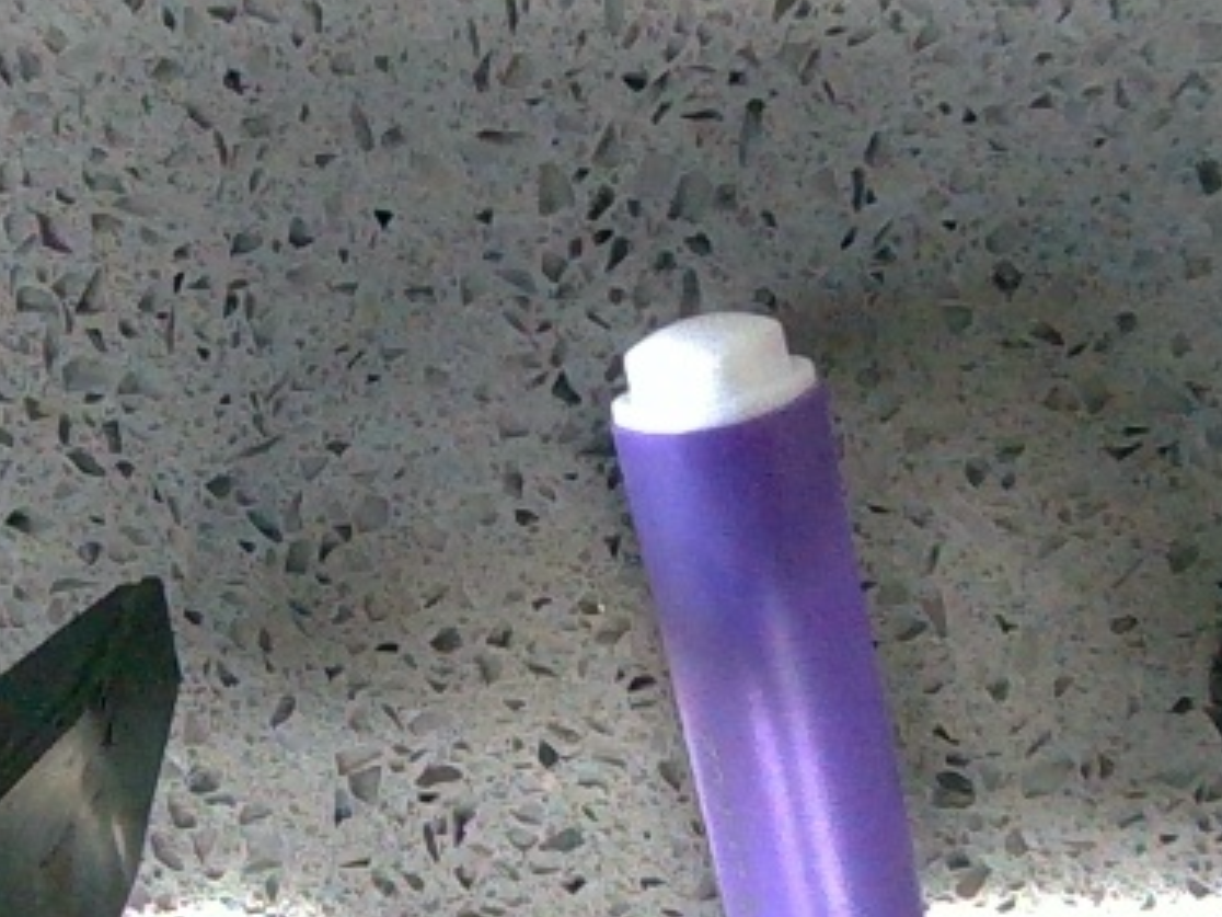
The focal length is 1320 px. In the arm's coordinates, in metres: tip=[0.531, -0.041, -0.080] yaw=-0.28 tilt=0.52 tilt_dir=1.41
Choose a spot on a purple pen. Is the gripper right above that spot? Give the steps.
Purple pen: pixel (721, 415)
Spot straight below the gripper: (678, 637)
Gap right in the image ≈ 0.002 m
Gap up in the image ≈ 0.018 m
Image right, in the arm's axes = (cos(yaw), sin(yaw)) = (cos(-0.28), sin(-0.28)) = (0.961, -0.276)
Image up, in the arm's axes = (-sin(yaw), cos(yaw)) = (0.276, 0.961)
Move = gap right · image right + gap up · image up = 0.002 · (0.961, -0.276) + 0.018 · (0.276, 0.961) = (0.007, 0.017) m
Goal = tip + move = (0.531, -0.041) + (0.007, 0.017) = (0.538, -0.024) m
Distance to move = √(0.007² + 0.017²) = 0.018 m
Lined up (within 0.02 m)? 0.018 < 0.02, so yes
